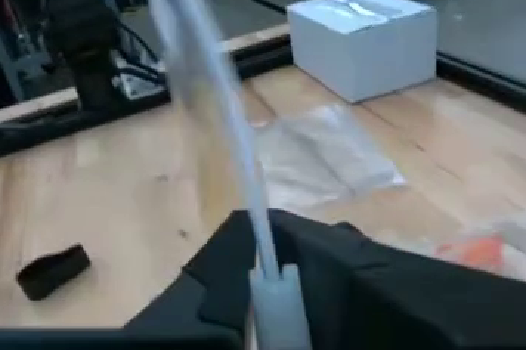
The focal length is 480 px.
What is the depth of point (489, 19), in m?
2.538
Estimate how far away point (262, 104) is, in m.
0.565
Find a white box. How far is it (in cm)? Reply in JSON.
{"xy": [362, 33], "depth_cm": 48.0}
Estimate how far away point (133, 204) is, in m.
0.440
